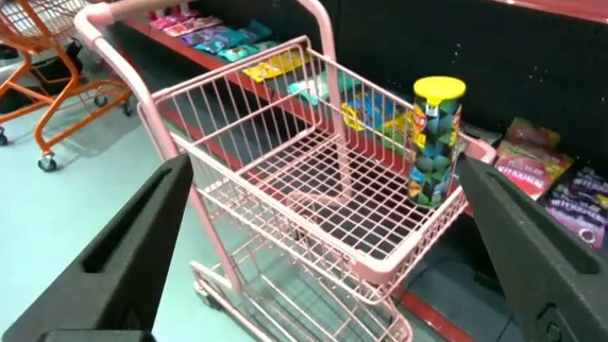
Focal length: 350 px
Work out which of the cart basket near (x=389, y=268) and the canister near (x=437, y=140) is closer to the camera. That would be the cart basket.
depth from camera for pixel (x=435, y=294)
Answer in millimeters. Around 1000 millimeters.
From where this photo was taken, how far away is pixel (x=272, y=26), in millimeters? Depth: 1372 millimeters.
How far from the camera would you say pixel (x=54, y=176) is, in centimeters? Depth: 164.7 centimeters.
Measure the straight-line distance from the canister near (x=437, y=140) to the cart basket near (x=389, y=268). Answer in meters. About 0.233 meters.
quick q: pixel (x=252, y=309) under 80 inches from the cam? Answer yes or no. yes
